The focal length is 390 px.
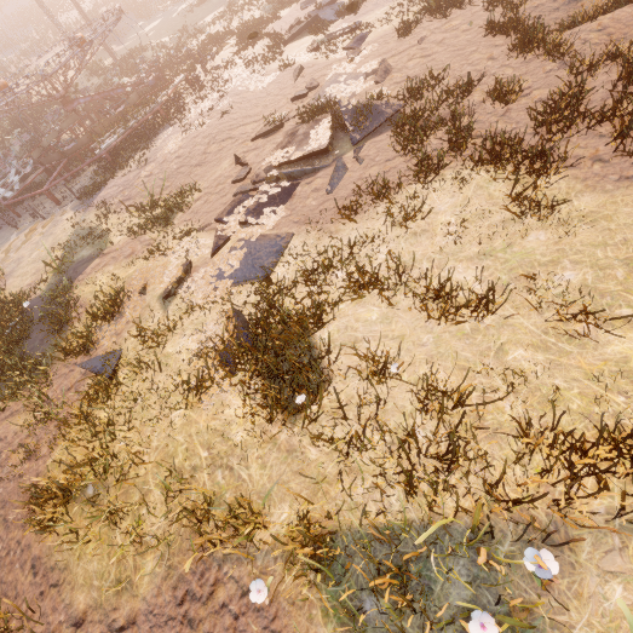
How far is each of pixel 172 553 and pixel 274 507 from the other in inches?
62.3

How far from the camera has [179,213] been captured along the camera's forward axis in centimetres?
1147

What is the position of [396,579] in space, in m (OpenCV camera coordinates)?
(0.75, 2.49, 3.89)

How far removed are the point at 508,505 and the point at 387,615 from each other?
154cm

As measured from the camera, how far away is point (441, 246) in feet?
22.5

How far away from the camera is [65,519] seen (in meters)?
5.87

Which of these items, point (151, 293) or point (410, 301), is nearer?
point (410, 301)

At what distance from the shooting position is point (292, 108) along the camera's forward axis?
12808 millimetres

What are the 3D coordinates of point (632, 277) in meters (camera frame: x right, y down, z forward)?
(4.10, -0.53, 5.34)

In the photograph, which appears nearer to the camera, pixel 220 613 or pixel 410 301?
pixel 220 613

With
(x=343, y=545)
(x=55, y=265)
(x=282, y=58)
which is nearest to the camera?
(x=343, y=545)

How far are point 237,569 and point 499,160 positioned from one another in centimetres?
793

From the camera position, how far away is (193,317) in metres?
8.08

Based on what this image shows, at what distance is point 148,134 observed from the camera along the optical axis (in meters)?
15.4

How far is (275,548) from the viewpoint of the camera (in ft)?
15.0

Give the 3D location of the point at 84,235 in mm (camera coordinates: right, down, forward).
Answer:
(-8032, -2814, 12712)

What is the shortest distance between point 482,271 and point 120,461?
20.4 ft

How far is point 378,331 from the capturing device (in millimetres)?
6238

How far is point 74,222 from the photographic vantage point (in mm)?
13213

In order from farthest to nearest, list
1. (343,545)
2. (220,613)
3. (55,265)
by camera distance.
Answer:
(55,265)
(220,613)
(343,545)

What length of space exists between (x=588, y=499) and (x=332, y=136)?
941 cm

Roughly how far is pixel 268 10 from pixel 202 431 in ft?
84.6

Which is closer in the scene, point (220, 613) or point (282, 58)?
point (220, 613)
